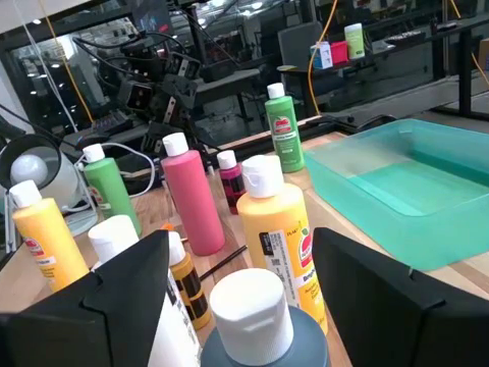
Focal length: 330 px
If someone viewed this photo upside down, would the white cap located at (x=248, y=304) look lower than the pink bottle located at (x=186, y=181) to them? -> No
Which of the white cap located at (x=248, y=304) or the pink bottle located at (x=186, y=181) leaves more empty space between itself and the bottom of the image? -> The pink bottle
Suppose one were moved onto the camera's line of sight to the other, both keeping their distances. Which of the pink bottle located at (x=186, y=181) or the white cap located at (x=248, y=304) would be blocked? -> The pink bottle
In a camera frame with z pointing forward, is the z-offset from the pink bottle located at (x=186, y=181) to the white cap located at (x=248, y=304) positive or negative? -> Negative
